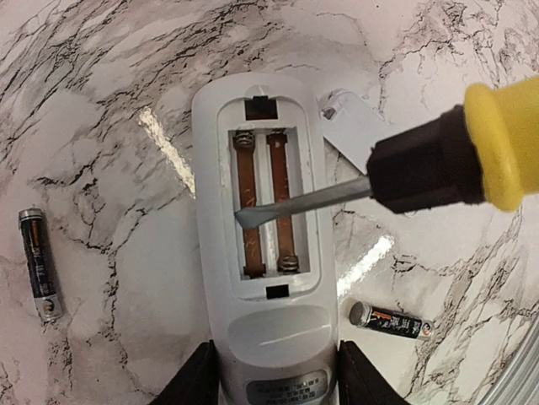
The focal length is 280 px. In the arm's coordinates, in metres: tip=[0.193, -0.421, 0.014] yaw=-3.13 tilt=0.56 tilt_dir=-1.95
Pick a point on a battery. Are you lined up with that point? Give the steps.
Battery: pixel (30, 218)
Going straight down, the gripper lands at: (277, 356)
Gap right in the image ≈ -0.095 m
Gap up in the image ≈ 0.050 m
Image right, in the arm's axes = (cos(yaw), sin(yaw)) = (cos(-3.13), sin(-3.13)) = (-1.000, -0.012)
Image up, in the arm's axes = (-sin(yaw), cos(yaw)) = (0.012, -1.000)
Move = gap right * image right + gap up * image up = -0.095 * (-1.000, -0.012) + 0.050 * (0.012, -1.000) = (0.096, -0.049) m
New position = tip + move = (0.193, -0.421) + (0.096, -0.049) = (0.289, -0.470) m
Length of the move = sqrt(0.096^2 + (-0.049)^2) = 0.108 m
Lined up (within 0.02 m)? 0.108 >= 0.02, so no
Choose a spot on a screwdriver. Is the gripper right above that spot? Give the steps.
Screwdriver: pixel (474, 155)
Going straight down, the gripper lands at: (277, 356)
Gap right in the image ≈ 0.010 m
Gap up in the image ≈ 0.053 m
Image right, in the arm's axes = (cos(yaw), sin(yaw)) = (cos(-3.13), sin(-3.13)) = (-1.000, -0.012)
Image up, in the arm's axes = (-sin(yaw), cos(yaw)) = (0.012, -1.000)
Move = gap right * image right + gap up * image up = 0.010 * (-1.000, -0.012) + 0.053 * (0.012, -1.000) = (-0.009, -0.053) m
New position = tip + move = (0.193, -0.421) + (-0.009, -0.053) = (0.184, -0.474) m
Length of the move = sqrt((-0.009)^2 + (-0.053)^2) = 0.054 m
Lined up (within 0.02 m)? 0.054 >= 0.02, so no
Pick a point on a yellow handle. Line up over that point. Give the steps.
Yellow handle: pixel (502, 117)
Going straight down, the gripper lands at: (277, 356)
Gap right in the image ≈ 0.013 m
Gap up in the image ≈ 0.057 m
Image right, in the arm's axes = (cos(yaw), sin(yaw)) = (cos(-3.13), sin(-3.13)) = (-1.000, -0.012)
Image up, in the arm's axes = (-sin(yaw), cos(yaw)) = (0.012, -1.000)
Move = gap right * image right + gap up * image up = 0.013 * (-1.000, -0.012) + 0.057 * (0.012, -1.000) = (-0.012, -0.057) m
New position = tip + move = (0.193, -0.421) + (-0.012, -0.057) = (0.181, -0.478) m
Length of the move = sqrt((-0.012)^2 + (-0.057)^2) = 0.058 m
Lined up before moving (within 0.02 m)? 0.058 >= 0.02, so no
